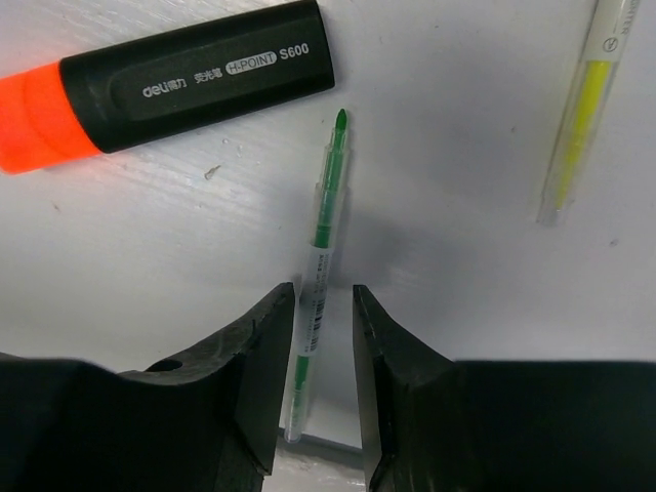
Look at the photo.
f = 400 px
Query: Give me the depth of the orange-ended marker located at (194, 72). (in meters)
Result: ~0.11 m
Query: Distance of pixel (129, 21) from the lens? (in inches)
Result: ~5 in
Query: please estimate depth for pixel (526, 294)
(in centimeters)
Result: ~16 cm
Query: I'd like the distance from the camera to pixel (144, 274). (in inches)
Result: ~6 in
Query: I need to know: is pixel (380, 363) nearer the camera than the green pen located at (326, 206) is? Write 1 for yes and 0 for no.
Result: 1
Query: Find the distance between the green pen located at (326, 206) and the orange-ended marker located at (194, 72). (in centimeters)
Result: ~6 cm
